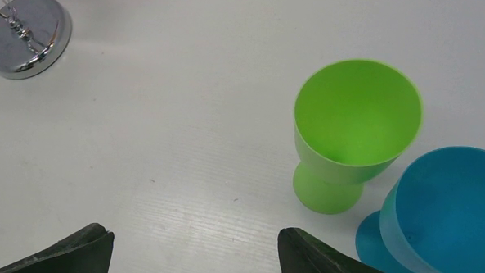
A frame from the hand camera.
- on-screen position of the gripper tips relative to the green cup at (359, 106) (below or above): below
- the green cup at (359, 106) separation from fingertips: 202mm
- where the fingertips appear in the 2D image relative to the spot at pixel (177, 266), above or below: above
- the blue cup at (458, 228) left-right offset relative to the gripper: 207mm to the right
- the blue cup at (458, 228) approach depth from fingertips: 72mm
